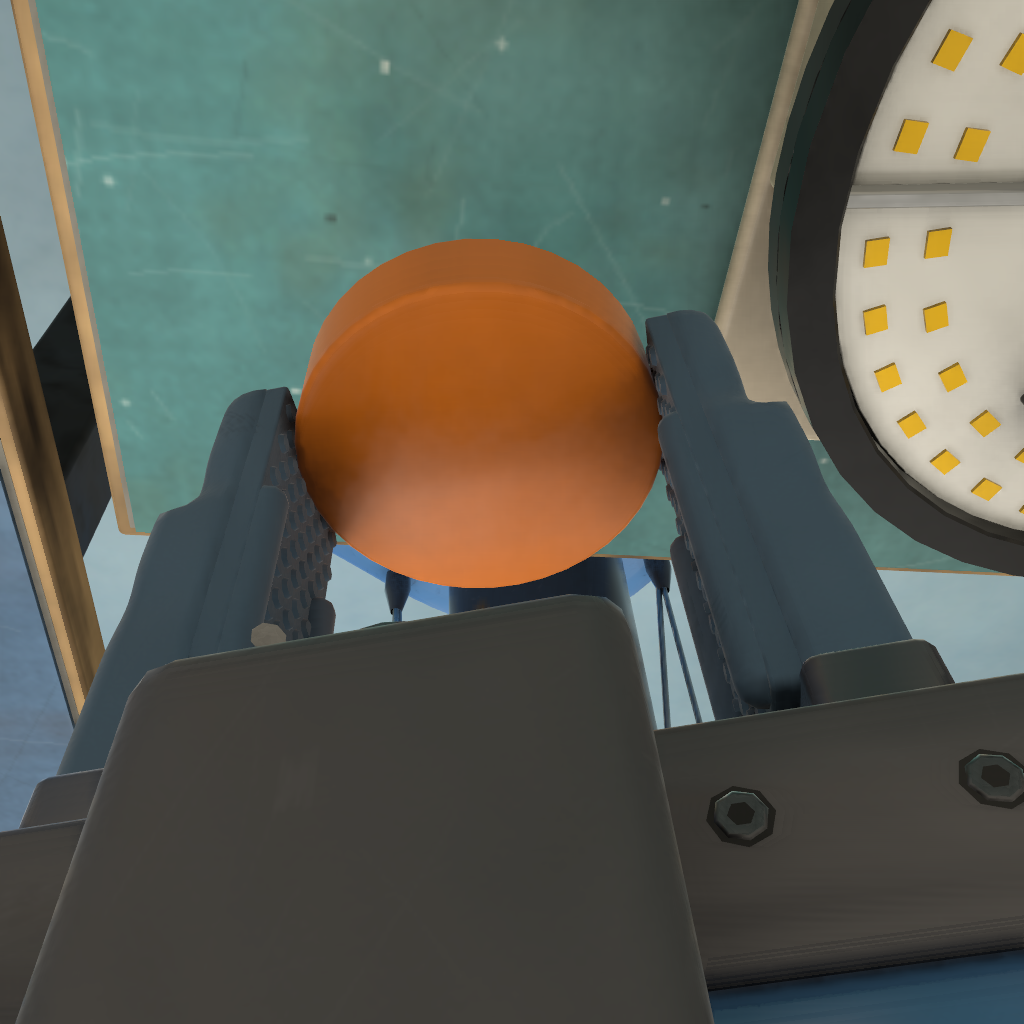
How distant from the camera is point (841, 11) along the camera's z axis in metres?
0.149

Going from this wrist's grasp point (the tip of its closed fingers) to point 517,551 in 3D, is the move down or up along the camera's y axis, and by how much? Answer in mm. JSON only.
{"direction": "down", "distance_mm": 22}

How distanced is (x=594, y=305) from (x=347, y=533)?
55 millimetres

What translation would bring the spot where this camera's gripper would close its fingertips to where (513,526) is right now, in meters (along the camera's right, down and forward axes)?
(0.005, 0.017, -0.004)

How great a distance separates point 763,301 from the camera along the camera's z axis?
216mm

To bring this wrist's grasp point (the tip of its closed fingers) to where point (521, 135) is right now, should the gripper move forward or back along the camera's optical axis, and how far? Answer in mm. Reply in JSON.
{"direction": "forward", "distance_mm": 39}

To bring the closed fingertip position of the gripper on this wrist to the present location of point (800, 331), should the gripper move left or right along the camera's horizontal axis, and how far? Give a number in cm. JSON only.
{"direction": "right", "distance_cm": 5.9}

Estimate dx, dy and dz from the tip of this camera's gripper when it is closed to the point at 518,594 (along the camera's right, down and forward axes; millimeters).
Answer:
(11, 86, 649)

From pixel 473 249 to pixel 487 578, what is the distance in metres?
0.056

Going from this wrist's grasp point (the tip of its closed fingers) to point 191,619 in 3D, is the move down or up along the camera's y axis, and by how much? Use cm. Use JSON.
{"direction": "down", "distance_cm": 2.7}

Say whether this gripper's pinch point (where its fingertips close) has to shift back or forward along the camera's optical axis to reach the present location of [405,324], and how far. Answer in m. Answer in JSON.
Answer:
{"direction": "back", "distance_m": 0.025}

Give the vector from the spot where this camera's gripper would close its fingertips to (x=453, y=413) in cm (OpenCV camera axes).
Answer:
(-0.3, 0.0, -1.9)

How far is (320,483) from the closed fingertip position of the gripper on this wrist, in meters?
0.029

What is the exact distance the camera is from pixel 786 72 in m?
0.186

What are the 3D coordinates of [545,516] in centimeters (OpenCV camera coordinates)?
(0.5, 0.1, 15.3)

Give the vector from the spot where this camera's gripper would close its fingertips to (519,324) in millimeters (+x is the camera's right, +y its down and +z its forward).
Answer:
(6, -11, -25)

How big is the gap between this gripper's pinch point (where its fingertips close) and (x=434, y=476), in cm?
1.6

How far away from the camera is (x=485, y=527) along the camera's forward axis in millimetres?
153

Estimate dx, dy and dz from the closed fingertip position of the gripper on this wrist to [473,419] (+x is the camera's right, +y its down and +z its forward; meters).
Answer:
(-0.001, 0.001, -0.018)

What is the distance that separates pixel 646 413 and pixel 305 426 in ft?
0.170
